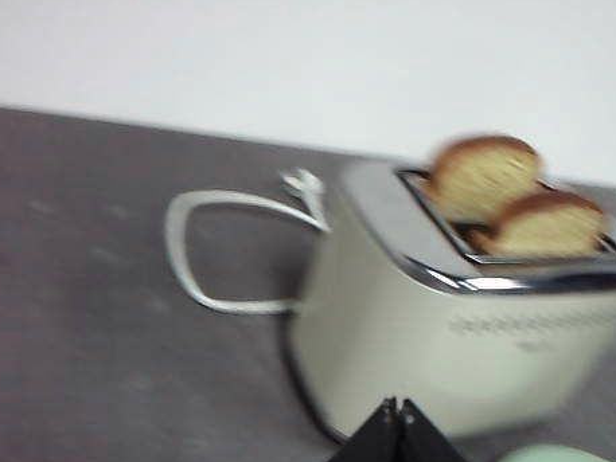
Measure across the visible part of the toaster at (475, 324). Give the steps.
Physical span ≈ 24.5 cm
Edges: (304, 283), (599, 355)
Apparent span = sqrt((599 - 304)^2 + (355 - 283)^2) = 304 px
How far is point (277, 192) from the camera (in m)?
0.74
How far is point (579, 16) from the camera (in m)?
0.90
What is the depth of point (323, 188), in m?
0.79
